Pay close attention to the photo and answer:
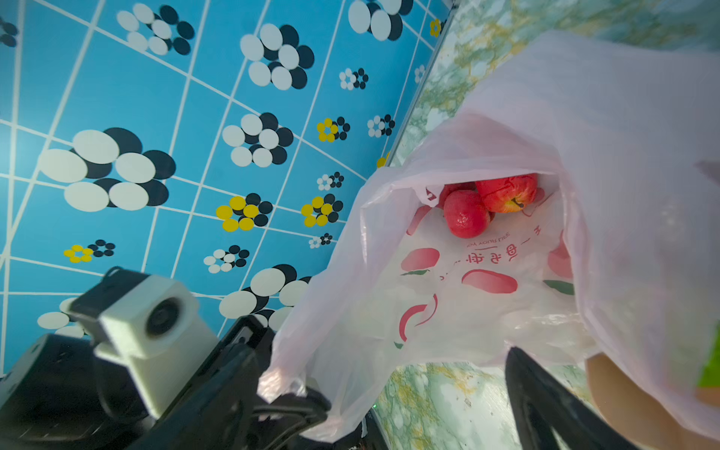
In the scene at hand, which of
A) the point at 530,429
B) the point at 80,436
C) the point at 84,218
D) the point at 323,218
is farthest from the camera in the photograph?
the point at 323,218

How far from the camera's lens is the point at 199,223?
48.8 cm

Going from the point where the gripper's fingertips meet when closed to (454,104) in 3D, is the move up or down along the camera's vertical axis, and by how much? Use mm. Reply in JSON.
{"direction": "up", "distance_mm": 237}

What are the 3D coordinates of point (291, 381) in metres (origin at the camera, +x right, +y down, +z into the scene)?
(-0.055, 0.096, 0.157)

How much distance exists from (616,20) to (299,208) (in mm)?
569

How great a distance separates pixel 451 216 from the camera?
0.33 m

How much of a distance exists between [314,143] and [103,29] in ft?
1.04

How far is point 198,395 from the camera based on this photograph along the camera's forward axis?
6.8cm

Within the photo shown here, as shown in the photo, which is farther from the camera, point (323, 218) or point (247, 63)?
point (323, 218)

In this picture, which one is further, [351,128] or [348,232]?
[351,128]

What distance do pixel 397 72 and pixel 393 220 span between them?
18.34 inches

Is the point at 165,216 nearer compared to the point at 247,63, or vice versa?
the point at 247,63

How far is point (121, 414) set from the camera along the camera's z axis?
0.590 feet

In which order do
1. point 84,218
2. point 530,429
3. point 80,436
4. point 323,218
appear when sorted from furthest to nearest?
point 323,218 → point 84,218 → point 80,436 → point 530,429

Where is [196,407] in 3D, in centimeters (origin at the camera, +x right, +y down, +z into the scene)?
(-4.8, 4.7, 6.6)

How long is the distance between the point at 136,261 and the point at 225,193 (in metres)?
0.19

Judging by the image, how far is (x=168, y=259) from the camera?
486mm

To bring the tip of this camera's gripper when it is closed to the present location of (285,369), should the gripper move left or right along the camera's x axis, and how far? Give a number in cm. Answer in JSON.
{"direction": "left", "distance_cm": 5.7}

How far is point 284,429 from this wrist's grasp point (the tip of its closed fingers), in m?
0.12

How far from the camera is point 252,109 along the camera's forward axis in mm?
456

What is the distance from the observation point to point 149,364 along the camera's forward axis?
145 millimetres

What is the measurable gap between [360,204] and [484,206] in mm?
184

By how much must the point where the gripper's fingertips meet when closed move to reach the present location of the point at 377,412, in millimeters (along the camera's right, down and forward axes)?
(-4, 264, 340)

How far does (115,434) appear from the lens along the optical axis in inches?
7.12

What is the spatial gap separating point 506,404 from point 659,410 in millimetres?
144

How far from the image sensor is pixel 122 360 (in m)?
0.14

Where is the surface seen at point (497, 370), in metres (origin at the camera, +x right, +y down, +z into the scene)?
(0.140, 0.171, 0.302)
